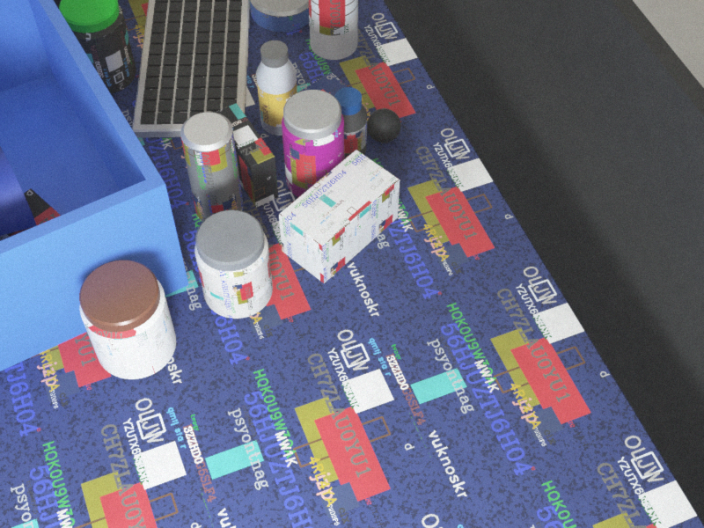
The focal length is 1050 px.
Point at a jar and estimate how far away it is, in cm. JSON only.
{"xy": [128, 319], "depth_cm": 96.7}
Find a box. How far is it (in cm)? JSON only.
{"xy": [253, 158], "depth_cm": 112.0}
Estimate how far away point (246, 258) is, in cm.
101.1
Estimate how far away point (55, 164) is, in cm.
120.5
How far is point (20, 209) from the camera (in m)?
1.000
